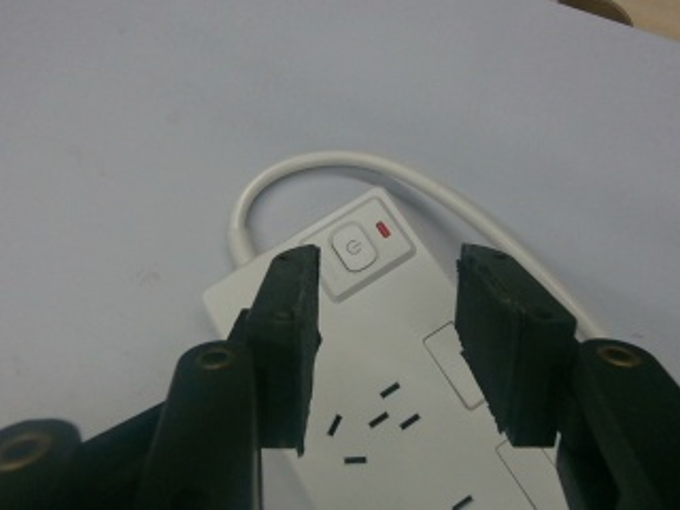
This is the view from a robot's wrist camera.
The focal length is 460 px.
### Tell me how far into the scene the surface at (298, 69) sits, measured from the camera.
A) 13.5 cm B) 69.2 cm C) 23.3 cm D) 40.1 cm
C

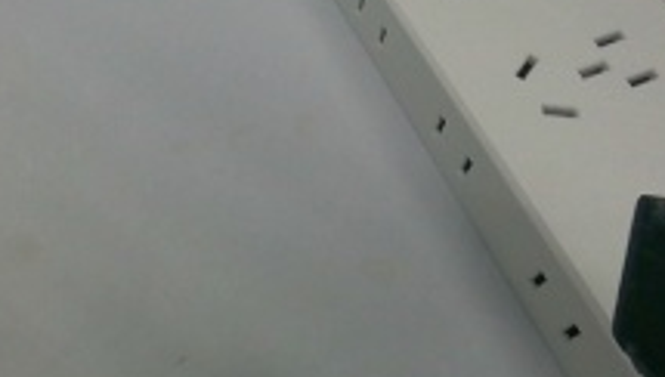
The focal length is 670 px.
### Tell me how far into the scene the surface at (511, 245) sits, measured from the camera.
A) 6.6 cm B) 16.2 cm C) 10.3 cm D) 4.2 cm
B

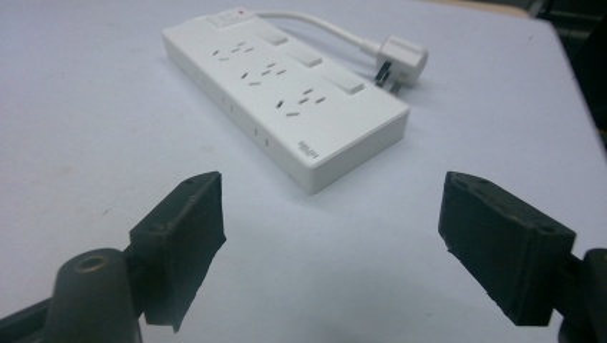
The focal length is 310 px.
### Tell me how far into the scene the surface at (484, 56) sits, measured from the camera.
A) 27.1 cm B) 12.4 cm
A

